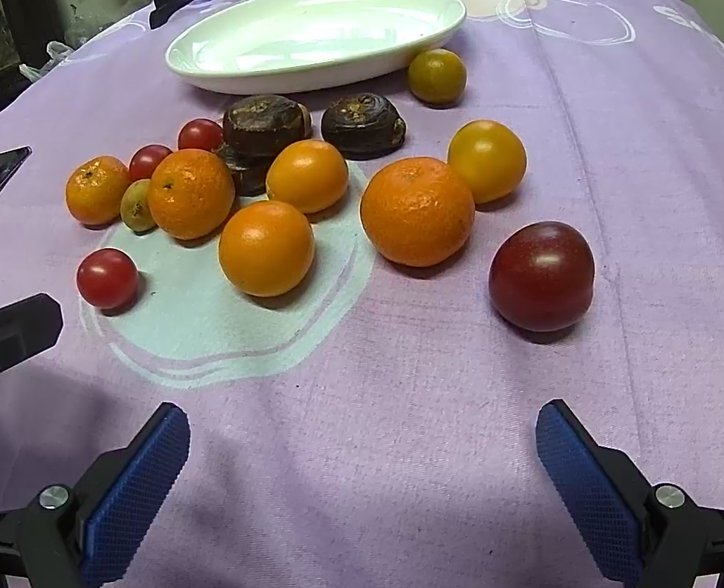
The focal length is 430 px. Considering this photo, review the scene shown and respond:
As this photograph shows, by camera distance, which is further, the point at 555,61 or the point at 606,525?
the point at 555,61

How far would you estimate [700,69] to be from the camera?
0.273m

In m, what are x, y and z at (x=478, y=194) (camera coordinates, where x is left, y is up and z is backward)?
(-0.052, 0.045, -0.187)

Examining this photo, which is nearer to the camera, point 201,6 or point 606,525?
point 606,525

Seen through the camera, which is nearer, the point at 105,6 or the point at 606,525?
the point at 606,525

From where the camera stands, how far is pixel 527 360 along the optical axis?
0.147 m

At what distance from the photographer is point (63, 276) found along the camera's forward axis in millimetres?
201

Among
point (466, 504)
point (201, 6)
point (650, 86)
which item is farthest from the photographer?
point (201, 6)

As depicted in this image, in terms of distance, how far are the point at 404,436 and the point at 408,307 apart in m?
0.051

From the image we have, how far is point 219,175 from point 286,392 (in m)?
0.105

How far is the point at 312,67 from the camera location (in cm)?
23.4

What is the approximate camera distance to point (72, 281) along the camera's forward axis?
0.198 meters

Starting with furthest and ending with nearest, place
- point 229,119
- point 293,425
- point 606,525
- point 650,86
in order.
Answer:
point 650,86 → point 229,119 → point 293,425 → point 606,525

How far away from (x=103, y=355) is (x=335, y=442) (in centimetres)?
11.1

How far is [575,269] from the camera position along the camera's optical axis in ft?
0.427

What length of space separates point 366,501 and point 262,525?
34 mm

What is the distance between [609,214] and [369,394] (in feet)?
0.471

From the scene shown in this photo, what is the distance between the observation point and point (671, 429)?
12.1cm

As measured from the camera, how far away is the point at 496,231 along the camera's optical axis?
0.610 ft

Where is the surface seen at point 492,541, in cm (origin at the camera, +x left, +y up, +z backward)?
(-3.9, -7.4, -11.1)

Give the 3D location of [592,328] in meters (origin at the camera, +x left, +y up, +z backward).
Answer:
(-0.089, -0.014, -0.151)

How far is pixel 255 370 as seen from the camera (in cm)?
15.7

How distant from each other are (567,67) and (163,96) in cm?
33.1
